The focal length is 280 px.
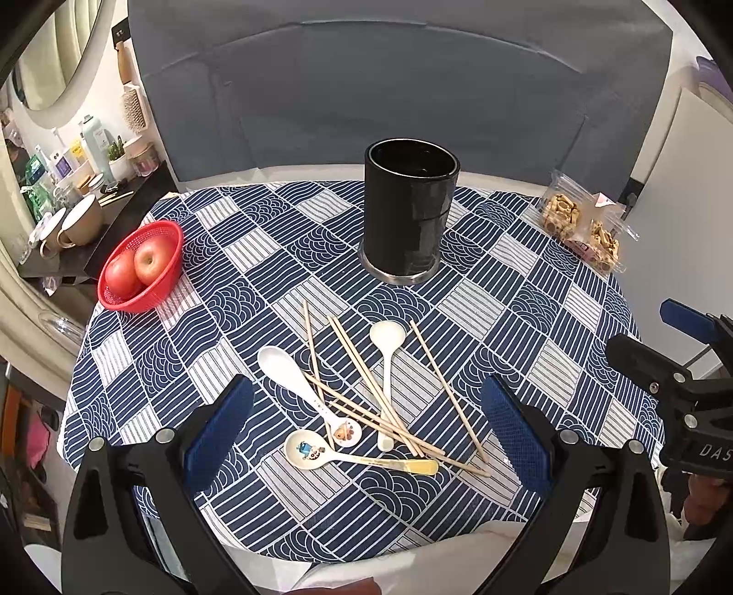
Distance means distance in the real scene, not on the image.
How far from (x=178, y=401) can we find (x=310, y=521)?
207 millimetres

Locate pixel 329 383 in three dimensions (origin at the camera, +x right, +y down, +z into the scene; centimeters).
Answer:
(-3.9, 9.4, 29.9)

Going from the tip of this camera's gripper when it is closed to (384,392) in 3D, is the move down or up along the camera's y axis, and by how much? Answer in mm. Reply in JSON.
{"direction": "down", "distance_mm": 66}

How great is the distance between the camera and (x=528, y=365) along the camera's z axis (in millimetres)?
308

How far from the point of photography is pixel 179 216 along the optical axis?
465 mm

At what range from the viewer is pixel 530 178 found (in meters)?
0.528

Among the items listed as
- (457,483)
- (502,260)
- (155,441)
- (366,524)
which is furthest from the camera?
(502,260)

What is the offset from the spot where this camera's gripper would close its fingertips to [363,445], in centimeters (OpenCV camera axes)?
(-0.1, 11.6, 13.0)

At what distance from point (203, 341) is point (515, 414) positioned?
0.352m

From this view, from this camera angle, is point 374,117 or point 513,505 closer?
point 513,505

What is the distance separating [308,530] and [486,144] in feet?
2.238

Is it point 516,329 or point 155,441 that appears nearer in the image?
point 155,441

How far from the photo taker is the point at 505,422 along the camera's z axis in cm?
8.6

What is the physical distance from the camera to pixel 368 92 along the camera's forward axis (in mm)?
412

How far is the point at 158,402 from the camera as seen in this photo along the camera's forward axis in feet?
0.876

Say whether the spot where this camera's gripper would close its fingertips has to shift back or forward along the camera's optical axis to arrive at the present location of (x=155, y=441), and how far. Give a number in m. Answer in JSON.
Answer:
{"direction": "back", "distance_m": 0.070}

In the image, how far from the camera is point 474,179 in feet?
1.779

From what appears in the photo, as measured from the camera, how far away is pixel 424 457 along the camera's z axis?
25.1 centimetres

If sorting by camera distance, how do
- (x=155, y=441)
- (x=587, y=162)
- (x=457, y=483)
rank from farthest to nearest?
(x=587, y=162), (x=457, y=483), (x=155, y=441)

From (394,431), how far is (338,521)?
11.3 cm

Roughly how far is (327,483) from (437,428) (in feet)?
0.418

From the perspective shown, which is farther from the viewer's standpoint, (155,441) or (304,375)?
(304,375)

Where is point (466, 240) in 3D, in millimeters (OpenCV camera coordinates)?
(164, -92, 430)

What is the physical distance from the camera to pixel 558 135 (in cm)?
42.0

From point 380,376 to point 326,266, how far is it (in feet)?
0.571

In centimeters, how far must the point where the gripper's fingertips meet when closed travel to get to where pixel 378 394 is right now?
16.9

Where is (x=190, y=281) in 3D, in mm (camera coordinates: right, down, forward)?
(-268, -26, 375)
